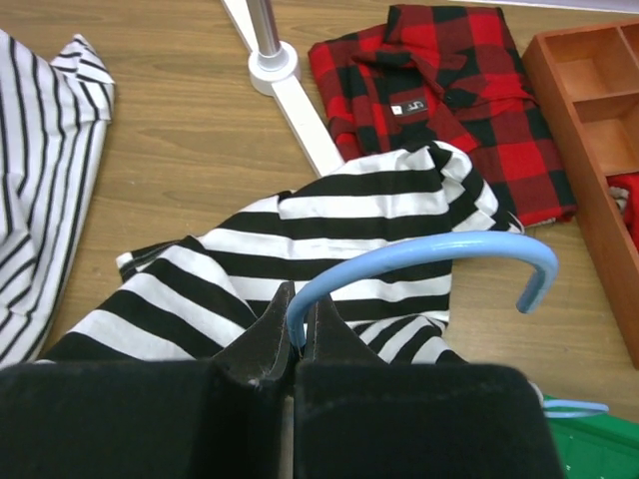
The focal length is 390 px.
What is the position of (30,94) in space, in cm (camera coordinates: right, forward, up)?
(-30.1, 39.9, 15.2)

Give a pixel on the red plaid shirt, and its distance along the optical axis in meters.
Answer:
[439,90], 0.408 meters

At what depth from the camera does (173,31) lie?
490 millimetres

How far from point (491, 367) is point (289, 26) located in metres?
0.54

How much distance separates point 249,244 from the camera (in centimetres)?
34.3

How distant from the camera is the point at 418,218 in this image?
0.32 metres

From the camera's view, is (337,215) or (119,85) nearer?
(337,215)

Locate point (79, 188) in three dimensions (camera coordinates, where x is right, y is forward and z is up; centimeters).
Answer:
(-25.6, 40.9, 5.6)

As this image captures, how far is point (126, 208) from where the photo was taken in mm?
416

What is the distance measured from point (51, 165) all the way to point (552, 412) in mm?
539

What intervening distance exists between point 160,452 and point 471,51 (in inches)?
19.24

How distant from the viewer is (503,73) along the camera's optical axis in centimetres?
41.5

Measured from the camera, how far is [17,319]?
0.36 metres

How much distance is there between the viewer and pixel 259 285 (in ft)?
1.10

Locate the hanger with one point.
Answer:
(439, 254)

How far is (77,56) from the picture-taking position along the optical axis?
1.516 feet

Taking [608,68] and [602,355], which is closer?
[602,355]

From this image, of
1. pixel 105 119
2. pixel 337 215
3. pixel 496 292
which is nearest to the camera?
pixel 337 215
